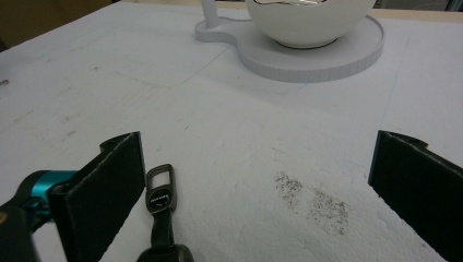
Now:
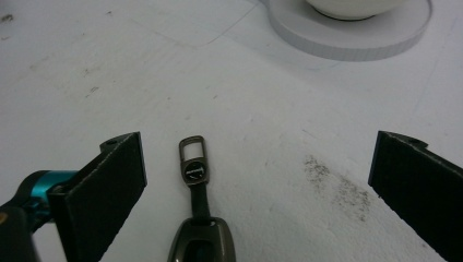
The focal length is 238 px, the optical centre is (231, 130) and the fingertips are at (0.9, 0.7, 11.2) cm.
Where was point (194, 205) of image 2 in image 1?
[155, 233]
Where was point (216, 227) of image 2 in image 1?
[176, 255]
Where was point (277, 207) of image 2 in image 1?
[248, 229]
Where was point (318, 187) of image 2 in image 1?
[291, 203]
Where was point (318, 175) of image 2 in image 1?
[290, 190]
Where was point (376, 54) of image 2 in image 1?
[338, 72]
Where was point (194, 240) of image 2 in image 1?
out of view
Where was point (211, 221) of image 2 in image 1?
[171, 248]
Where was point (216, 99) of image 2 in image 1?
[188, 130]
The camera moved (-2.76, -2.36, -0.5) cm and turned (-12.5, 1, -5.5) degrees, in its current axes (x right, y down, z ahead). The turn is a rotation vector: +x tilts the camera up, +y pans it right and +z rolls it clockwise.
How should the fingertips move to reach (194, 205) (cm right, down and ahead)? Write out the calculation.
In image 1: (155, 233)
Lens distortion: small
Corrected for the turn = (155, 233) rotated by (12.5, -1, 5.5) degrees = (149, 169)
Shift in x = 149 - 194 = -45 px
Pixels from centre = 149 - 231 = -82 px
Depth = (focal length * move right - pixels from centre * move ahead) / shift = (238 * (-2.76) - (-82) * (-0.5)) / (-45) = (-656.88 - 41) / (-45) = -697.88 / (-45) = 15.5 cm
Right of the camera = (x - centre x) * depth / focal length = (194 - 231) * 15.5 / 238 = -2.4 cm
Down from the camera = (y - centre y) * depth / focal length = (205 - 130) * 15.5 / 238 = 4.9 cm
Offset = (right, down, depth) - fingertips = (-2.4, 4.9, 15.5) - (0.9, 0.7, 11.2) = (-3.3, 4.2, 4.3) cm
If I closed now, would that point be between the fingertips? no
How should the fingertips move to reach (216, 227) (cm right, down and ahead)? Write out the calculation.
In image 1: (176, 255)
Lens distortion: small
Corrected for the turn = (176, 255) rotated by (12.5, -1, 5.5) degrees = (168, 190)
Shift in x = 168 - 216 = -48 px
Pixels from centre = 168 - 231 = -63 px
Depth = (focal length * move right - pixels from centre * move ahead) / shift = (238 * (-2.76) - (-63) * (-0.5)) / (-48) = (-656.88 - 31.5) / (-48) = -688.38 / (-48) = 14.3 cm
Right of the camera = (x - centre x) * depth / focal length = (216 - 231) * 14.3 / 238 = -0.9 cm
Down from the camera = (y - centre y) * depth / focal length = (227 - 130) * 14.3 / 238 = 5.8 cm
Offset = (right, down, depth) - fingertips = (-0.9, 5.8, 14.3) - (0.9, 0.7, 11.2) = (-1.8, 5.1, 3.1) cm
If I closed now, would that point be between the fingertips? no
